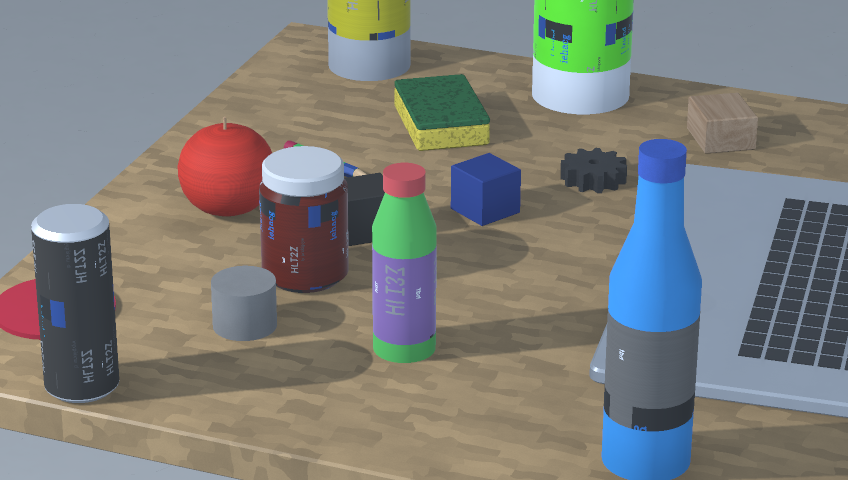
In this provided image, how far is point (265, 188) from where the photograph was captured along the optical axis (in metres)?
1.783

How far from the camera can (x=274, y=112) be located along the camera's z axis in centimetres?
210.3

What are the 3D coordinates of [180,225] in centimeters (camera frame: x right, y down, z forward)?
(-19.6, -1.2, 190.6)

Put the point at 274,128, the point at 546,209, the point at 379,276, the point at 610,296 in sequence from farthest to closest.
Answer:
the point at 274,128 → the point at 546,209 → the point at 379,276 → the point at 610,296

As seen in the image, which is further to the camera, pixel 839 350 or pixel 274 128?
pixel 274 128

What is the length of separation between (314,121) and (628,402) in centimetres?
62.0

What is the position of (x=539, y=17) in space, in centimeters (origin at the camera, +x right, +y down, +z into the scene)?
(10.2, -19.6, 208.7)

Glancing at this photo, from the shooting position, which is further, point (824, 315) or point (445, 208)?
point (445, 208)

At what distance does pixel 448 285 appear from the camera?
1817 millimetres

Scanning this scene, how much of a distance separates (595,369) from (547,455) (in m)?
0.104

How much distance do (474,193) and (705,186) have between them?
0.644ft

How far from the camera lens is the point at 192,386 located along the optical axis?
1.682 metres

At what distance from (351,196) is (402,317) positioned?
7.64 inches

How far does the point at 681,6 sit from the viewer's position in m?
4.882

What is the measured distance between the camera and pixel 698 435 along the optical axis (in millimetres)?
1626

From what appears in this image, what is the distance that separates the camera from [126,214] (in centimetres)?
192.3

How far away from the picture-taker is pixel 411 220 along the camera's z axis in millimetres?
1665
